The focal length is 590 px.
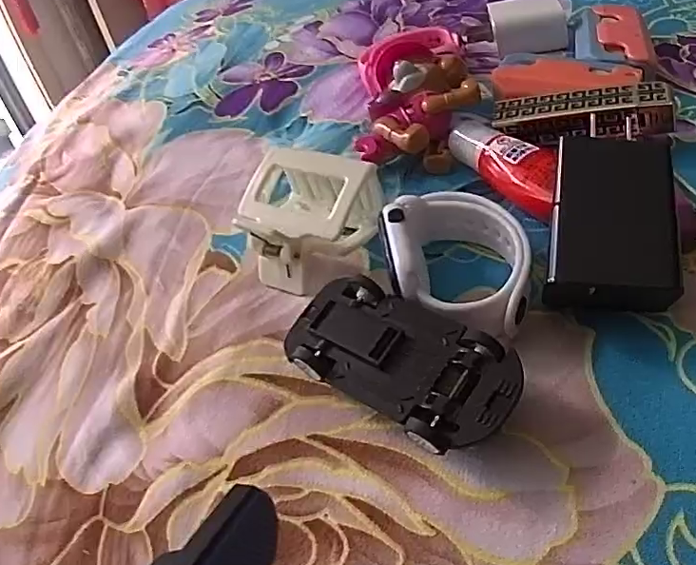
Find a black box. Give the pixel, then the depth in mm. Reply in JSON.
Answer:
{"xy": [611, 225], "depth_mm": 160}

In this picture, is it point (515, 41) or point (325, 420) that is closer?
point (325, 420)

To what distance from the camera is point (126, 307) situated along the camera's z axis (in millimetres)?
254

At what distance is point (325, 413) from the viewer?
0.619 ft

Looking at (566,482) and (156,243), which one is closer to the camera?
(566,482)

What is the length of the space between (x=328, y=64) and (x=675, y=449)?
304mm

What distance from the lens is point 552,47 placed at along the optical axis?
1.002ft

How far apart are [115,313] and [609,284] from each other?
8.18 inches

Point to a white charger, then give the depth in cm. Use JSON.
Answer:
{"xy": [526, 26], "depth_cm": 30.0}

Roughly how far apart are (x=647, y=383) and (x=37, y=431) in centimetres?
23.9

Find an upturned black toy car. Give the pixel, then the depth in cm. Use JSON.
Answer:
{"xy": [405, 375], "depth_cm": 16.2}

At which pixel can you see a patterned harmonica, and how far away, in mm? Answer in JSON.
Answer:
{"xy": [586, 113], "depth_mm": 222}

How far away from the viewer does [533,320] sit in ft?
0.61

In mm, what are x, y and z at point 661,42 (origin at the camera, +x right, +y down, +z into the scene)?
(177, -150, 292)

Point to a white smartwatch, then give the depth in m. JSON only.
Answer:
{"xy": [462, 259], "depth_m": 0.212}

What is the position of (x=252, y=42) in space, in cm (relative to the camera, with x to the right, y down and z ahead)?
(-8.1, -17.8, 41.3)

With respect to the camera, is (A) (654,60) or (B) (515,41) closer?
(A) (654,60)

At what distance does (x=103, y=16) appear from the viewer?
52.85 inches

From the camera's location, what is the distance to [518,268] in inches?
6.95

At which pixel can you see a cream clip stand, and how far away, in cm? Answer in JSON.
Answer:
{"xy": [305, 211], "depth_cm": 22.1}

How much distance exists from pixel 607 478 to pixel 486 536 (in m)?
0.04

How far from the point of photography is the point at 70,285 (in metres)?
0.28

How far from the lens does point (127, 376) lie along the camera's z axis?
8.95 inches
